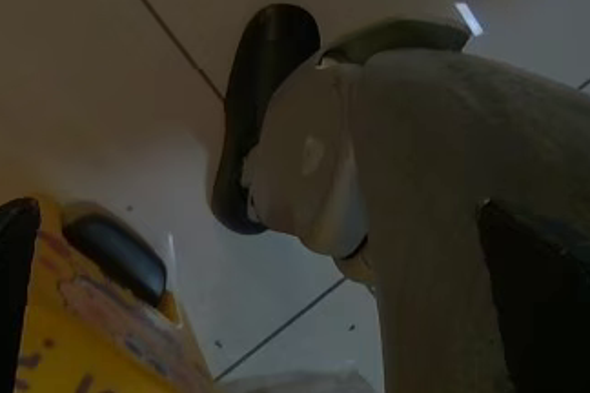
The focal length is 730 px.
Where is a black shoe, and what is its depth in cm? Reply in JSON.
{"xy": [279, 39], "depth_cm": 57.7}
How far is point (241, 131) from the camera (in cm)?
57.9
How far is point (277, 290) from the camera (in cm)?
63.9
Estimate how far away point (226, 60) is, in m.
0.592
